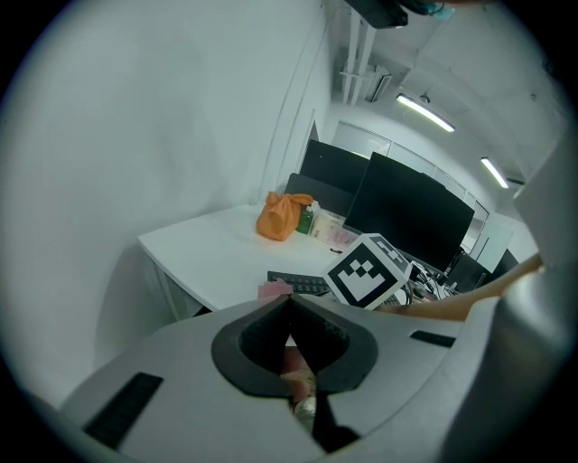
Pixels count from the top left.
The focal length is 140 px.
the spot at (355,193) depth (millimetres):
701
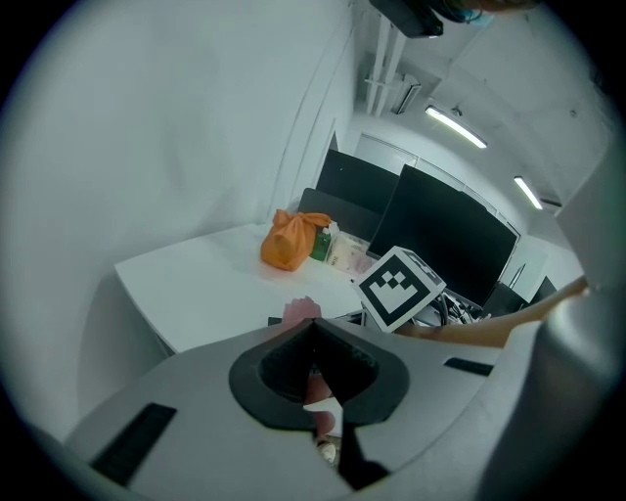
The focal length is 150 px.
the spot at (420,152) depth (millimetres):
2220
